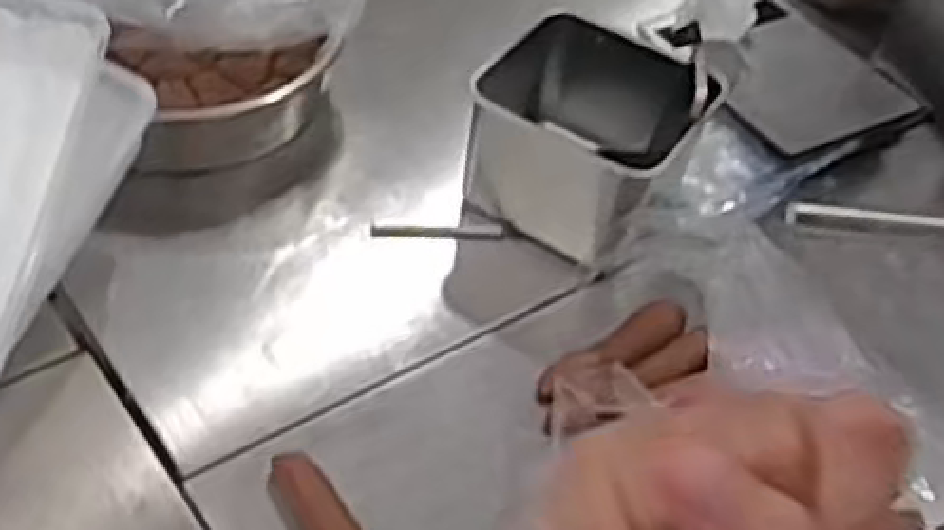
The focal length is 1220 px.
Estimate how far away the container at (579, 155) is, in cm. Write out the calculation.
Edges: (474, 77), (667, 172)
Physical size ≈ 18.9 cm
Size in the image = √((667 − 474)² + (172 − 77)²) = 215 px
Distance = focal length × physical size / size in the image = 1220 × 18.9 / 215 = 107.2 cm
